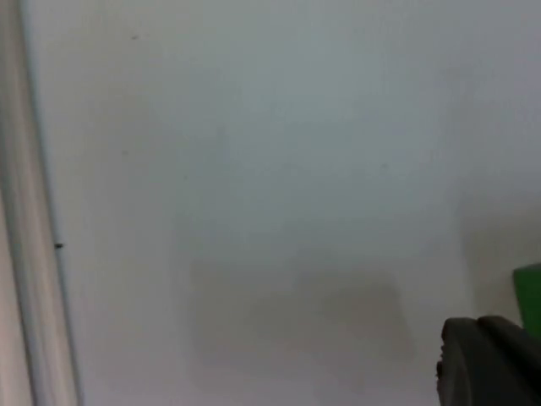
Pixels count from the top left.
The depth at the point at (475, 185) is 0.16 m.
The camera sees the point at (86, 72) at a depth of 0.15 m.
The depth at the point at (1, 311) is 0.14 m.
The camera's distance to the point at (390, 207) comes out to 0.16 m.
